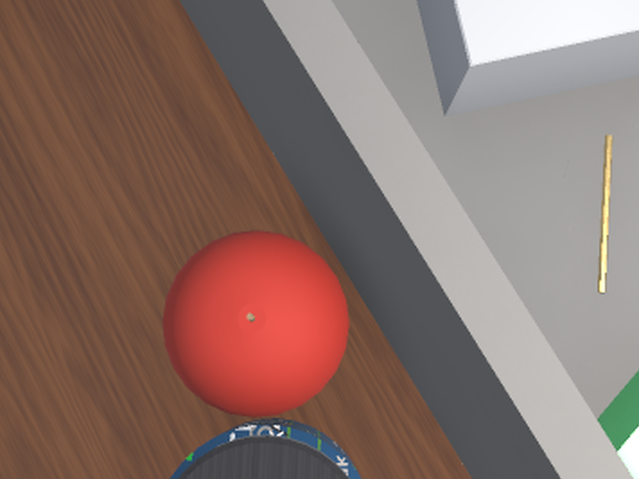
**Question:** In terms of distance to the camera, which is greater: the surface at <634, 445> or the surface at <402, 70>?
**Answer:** the surface at <402, 70>

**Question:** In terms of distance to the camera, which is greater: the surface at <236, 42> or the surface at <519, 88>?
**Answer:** the surface at <519, 88>

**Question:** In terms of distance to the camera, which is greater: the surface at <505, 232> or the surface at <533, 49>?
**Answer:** the surface at <505, 232>

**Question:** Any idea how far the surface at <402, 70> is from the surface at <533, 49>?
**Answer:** ~9.0 centimetres

